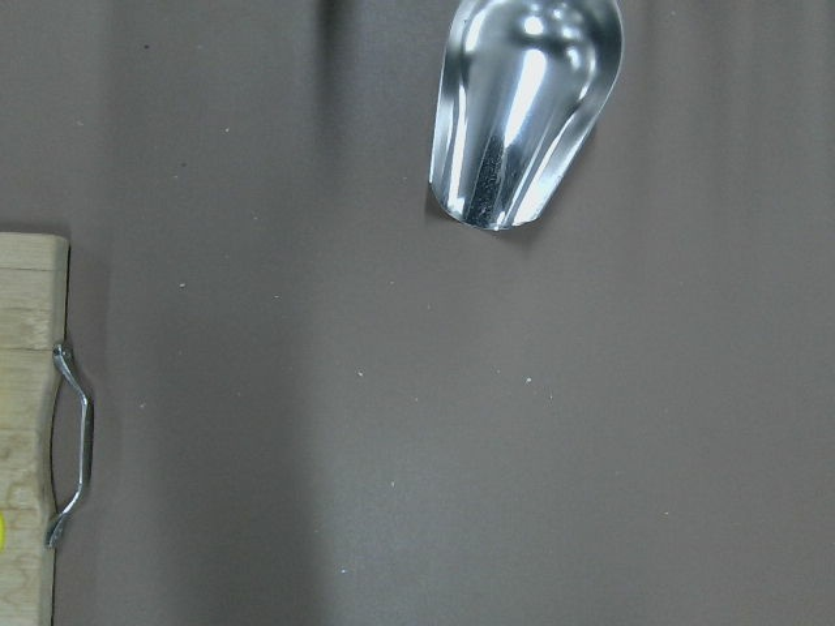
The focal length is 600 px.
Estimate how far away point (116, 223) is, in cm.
35.5
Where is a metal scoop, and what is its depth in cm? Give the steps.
Location: (526, 104)
Endpoints: (437, 99), (596, 121)
Apparent span = √((596 − 437)² + (121 − 99)²) = 161 px
Physical span ≈ 9.2 cm
Depth = focal length × physical span / apparent span = 600 × 9.2 / 161 = 34.3 cm
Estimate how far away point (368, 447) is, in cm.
36.4
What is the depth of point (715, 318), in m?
0.378
